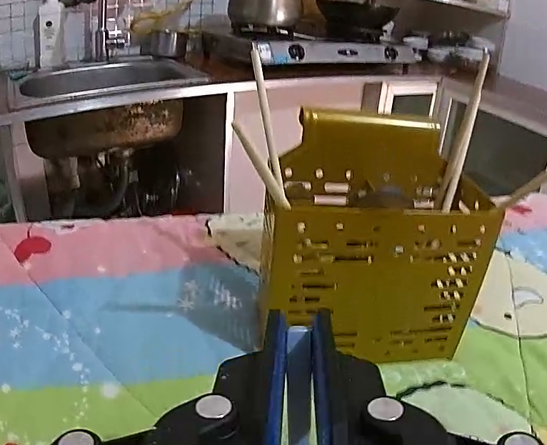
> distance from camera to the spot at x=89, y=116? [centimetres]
98.6 cm
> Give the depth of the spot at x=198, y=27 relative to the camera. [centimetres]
145.0 cm
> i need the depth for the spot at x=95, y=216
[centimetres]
134.7 cm
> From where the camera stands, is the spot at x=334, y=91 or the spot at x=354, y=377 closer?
the spot at x=354, y=377
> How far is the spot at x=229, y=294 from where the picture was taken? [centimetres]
36.0 cm
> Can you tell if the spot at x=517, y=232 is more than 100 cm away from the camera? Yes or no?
no
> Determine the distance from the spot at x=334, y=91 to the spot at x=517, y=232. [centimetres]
98.9 cm
